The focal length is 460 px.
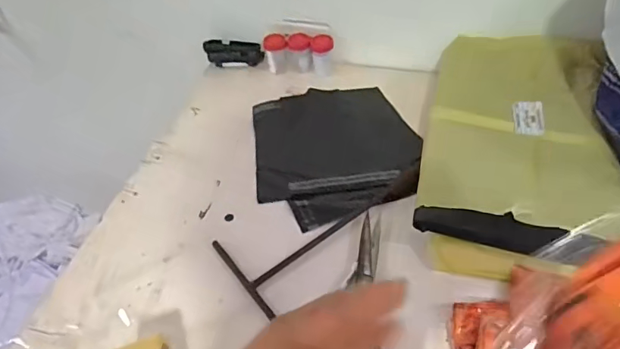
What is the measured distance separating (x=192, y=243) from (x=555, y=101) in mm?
602

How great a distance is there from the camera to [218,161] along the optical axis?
2.480 ft

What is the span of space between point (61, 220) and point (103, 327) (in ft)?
4.046

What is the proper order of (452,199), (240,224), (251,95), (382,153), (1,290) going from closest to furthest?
(452,199), (240,224), (382,153), (251,95), (1,290)

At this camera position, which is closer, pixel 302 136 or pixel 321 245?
pixel 321 245

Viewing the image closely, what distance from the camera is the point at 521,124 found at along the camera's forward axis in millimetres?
678

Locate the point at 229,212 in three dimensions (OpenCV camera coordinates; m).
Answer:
(-0.118, 0.056, 0.681)

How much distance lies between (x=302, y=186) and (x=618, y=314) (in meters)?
0.549

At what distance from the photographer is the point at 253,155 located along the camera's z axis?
0.757 meters

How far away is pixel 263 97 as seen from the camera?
2.854ft

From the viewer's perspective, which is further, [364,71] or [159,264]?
[364,71]

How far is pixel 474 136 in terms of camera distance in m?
0.676

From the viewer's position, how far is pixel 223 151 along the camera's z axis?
0.771 meters

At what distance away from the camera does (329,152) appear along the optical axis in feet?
2.440

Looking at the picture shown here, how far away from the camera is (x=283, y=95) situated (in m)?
0.868

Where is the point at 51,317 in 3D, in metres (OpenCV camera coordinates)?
(-0.325, 0.180, 0.584)

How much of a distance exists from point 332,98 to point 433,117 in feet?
0.639

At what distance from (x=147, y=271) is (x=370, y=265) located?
307 millimetres

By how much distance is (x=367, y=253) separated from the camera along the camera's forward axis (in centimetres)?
59.7

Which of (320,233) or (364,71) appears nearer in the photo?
(320,233)

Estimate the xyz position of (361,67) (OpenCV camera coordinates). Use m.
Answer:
(0.101, -0.208, 0.906)

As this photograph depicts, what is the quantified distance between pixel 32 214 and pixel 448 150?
1612 mm

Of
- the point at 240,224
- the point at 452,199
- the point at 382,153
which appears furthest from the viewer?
the point at 382,153
